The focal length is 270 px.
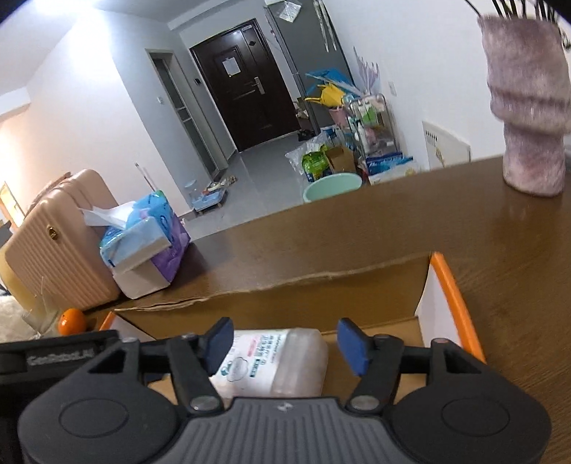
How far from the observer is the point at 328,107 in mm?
2344

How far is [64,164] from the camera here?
229.4cm

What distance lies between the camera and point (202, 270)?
1.275 ft

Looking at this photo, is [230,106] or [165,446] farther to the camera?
[230,106]

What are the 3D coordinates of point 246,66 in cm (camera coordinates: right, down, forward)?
(-60.8, -265.1, 372.6)

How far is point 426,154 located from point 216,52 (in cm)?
389.2

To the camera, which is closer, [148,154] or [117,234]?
[117,234]

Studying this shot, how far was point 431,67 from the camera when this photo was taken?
2.632 ft

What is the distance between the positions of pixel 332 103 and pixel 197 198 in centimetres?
175.6

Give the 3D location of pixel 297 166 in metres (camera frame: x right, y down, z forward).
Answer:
(0.109, -0.604, 2.454)

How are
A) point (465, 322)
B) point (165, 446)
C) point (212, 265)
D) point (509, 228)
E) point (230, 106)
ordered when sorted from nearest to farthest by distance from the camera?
point (165, 446)
point (465, 322)
point (509, 228)
point (212, 265)
point (230, 106)

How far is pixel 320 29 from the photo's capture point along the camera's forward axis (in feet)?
6.825

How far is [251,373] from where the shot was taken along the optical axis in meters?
0.166

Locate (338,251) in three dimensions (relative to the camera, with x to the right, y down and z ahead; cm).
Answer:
(6.1, 2.2, 31.3)

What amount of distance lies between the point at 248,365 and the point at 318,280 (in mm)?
78

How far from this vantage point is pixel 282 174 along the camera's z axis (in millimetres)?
2921

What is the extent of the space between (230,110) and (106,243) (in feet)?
14.333

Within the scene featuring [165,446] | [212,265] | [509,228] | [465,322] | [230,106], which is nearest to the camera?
[165,446]

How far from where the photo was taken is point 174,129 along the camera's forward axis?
2.773m

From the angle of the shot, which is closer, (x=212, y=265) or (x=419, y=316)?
(x=419, y=316)

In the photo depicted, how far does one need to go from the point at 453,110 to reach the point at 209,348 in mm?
1071

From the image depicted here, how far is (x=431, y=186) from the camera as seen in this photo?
1.151ft

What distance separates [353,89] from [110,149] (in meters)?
2.319
